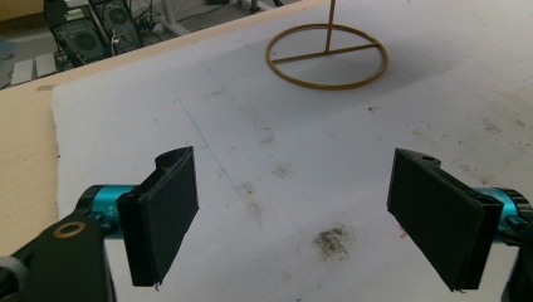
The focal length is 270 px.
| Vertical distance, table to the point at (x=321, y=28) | 0.0 cm |
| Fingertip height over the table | 10.9 cm |
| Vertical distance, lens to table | 20.1 cm |
